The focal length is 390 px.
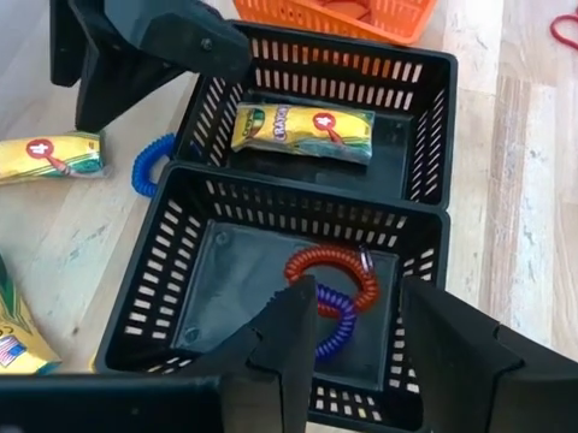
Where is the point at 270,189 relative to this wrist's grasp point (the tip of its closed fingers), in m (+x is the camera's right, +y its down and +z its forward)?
(-0.029, -0.035, 0.106)

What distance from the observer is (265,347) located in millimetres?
66

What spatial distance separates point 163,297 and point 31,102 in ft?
0.655

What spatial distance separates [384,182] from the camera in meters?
0.268

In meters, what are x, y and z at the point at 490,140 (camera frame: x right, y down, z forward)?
(0.150, -0.057, 0.278)

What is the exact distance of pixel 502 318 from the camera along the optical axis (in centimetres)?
23.1

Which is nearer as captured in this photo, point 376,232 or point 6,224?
point 376,232

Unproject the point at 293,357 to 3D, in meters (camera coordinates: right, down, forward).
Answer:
(0.001, 0.025, 0.068)

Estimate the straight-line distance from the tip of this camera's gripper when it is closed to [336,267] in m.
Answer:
0.135

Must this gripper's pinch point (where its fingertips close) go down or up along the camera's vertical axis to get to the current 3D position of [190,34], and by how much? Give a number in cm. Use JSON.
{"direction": "up", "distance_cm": 9.2}

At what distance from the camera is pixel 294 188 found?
0.686 feet

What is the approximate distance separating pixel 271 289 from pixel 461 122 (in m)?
0.188

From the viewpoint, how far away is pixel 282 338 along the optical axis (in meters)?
0.069

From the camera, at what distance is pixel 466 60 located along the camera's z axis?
1.004 ft

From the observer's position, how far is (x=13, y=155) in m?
0.261

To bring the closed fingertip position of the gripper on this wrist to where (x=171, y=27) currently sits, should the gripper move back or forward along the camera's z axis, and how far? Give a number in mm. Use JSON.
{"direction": "forward", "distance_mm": 44}

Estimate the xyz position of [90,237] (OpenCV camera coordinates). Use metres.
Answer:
(-0.129, 0.014, 0.265)

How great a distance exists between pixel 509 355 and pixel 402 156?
0.750 ft

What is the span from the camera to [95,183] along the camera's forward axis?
0.919ft

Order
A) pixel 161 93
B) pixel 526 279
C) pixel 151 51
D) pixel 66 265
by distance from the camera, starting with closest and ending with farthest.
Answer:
pixel 151 51 → pixel 526 279 → pixel 66 265 → pixel 161 93

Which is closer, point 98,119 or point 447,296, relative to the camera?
point 447,296

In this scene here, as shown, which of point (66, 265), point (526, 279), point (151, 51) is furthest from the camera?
point (66, 265)

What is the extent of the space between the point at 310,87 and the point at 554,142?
18.7cm

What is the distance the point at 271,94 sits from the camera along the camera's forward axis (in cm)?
29.5

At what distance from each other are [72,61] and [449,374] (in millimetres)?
272

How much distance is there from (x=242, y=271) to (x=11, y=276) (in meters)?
0.146

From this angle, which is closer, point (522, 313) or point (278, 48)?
point (522, 313)
